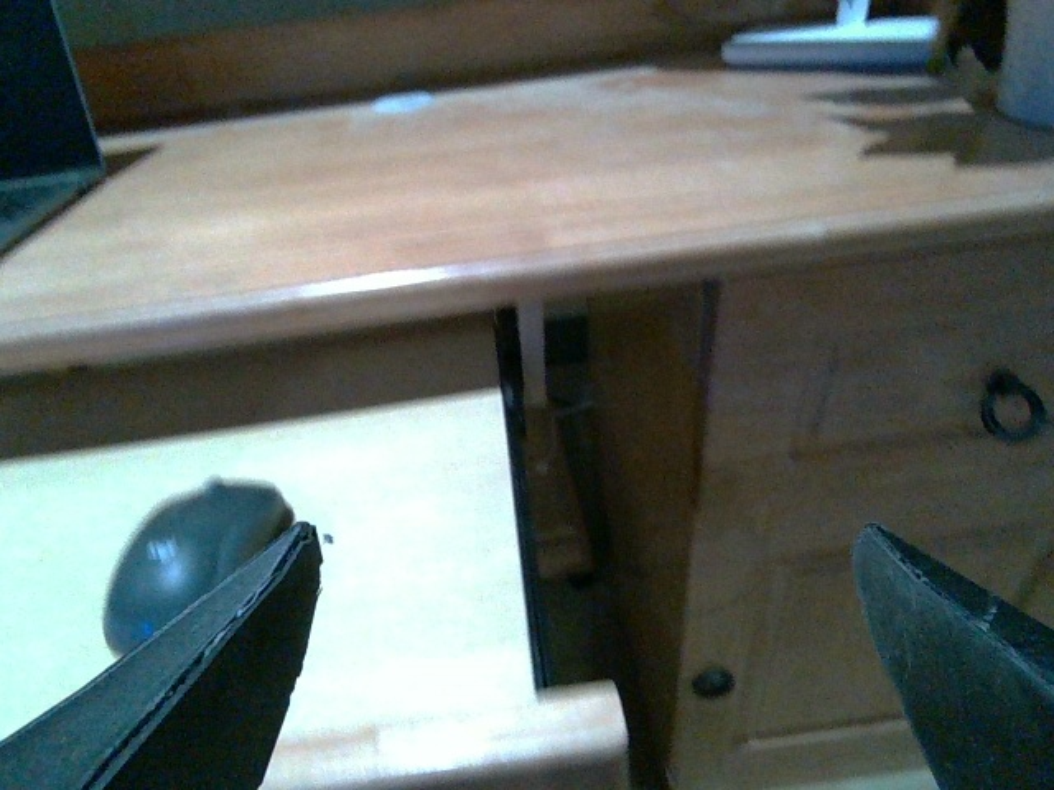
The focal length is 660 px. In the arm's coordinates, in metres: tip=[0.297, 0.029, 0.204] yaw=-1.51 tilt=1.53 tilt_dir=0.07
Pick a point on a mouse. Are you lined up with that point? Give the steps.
Mouse: pixel (185, 555)
Where the gripper would land if it went straight down: (602, 786)
Offset right in the picture ≈ -0.156 m
Offset up in the picture ≈ 0.111 m
Picture right, in the arm's axes = (cos(yaw), sin(yaw)) = (cos(-1.51), sin(-1.51)) = (0.061, -0.998)
Picture up, in the arm's axes = (-sin(yaw), cos(yaw)) = (0.998, 0.061)
Move = offset right × picture right + offset up × picture up = -0.156 × (0.061, -0.998) + 0.111 × (0.998, 0.061) = (0.101, 0.162) m
Goal = tip + move = (0.297, 0.029) + (0.101, 0.162) = (0.398, 0.191) m
Length of the move = √(0.101² + 0.162²) = 0.191 m
Lined up (within 0.02 m)? 0.191 ≥ 0.02, so no
